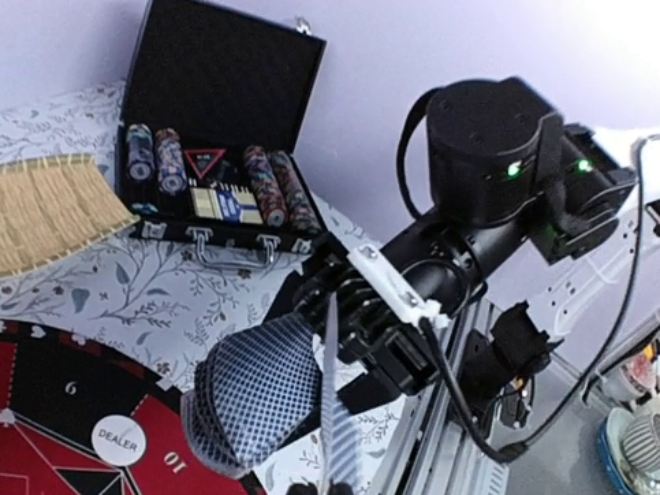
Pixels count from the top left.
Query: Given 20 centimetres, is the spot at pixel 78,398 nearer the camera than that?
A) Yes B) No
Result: B) No
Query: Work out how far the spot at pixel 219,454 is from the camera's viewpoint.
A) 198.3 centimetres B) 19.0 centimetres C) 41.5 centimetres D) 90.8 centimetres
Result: B) 19.0 centimetres
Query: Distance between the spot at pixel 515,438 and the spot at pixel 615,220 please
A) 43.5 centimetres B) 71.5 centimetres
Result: A) 43.5 centimetres
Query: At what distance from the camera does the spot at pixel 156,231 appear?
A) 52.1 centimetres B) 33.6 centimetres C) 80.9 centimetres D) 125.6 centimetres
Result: A) 52.1 centimetres
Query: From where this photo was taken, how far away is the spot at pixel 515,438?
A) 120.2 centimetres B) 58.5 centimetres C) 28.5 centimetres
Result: B) 58.5 centimetres
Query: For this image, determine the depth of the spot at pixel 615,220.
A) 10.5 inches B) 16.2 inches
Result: A) 10.5 inches
